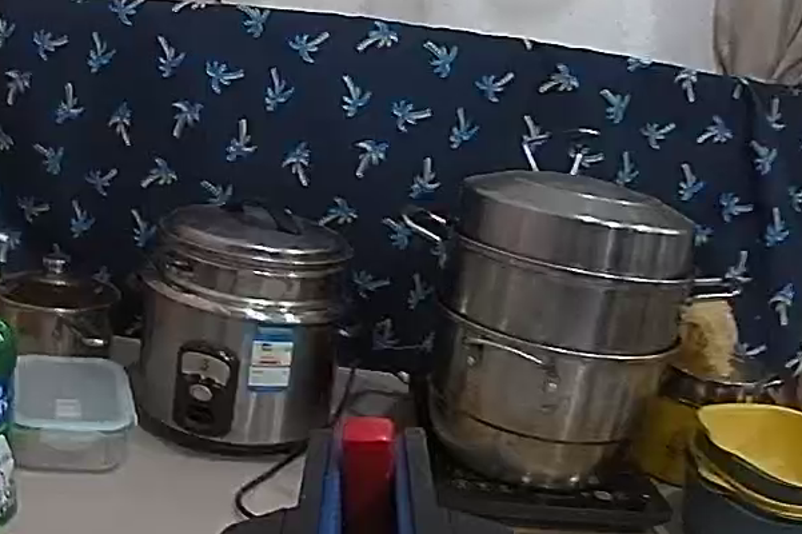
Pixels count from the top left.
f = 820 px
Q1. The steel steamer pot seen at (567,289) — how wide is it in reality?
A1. Roughly 27.2 cm.

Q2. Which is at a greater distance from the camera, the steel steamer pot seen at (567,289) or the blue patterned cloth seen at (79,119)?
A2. The blue patterned cloth is the more distant one.

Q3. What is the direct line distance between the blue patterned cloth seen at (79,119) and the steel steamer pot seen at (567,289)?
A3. Somewhere around 73.4 cm.

